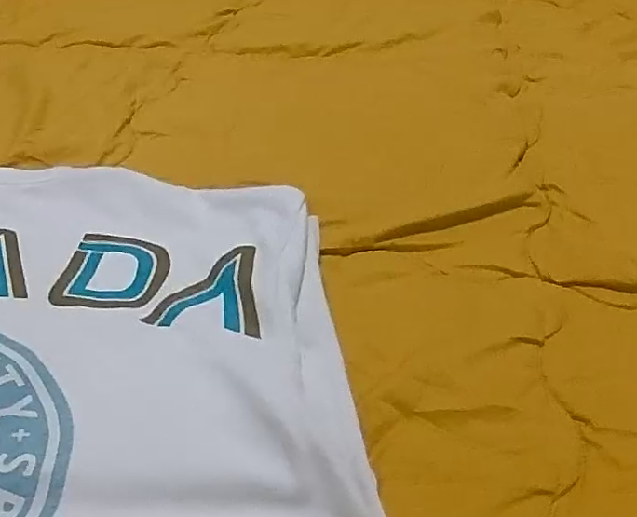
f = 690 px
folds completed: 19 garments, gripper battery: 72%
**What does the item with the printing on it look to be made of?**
It looks like soft knit fabric, probably cotton.

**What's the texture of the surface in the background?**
Creased and puckered

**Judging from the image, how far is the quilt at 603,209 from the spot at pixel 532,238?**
0.080 meters

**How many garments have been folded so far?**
19 garments

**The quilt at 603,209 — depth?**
0.504 meters

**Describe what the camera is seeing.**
A white garment with printed lettering and a round emblem lies on a wrinkled mustard-yellow cover.

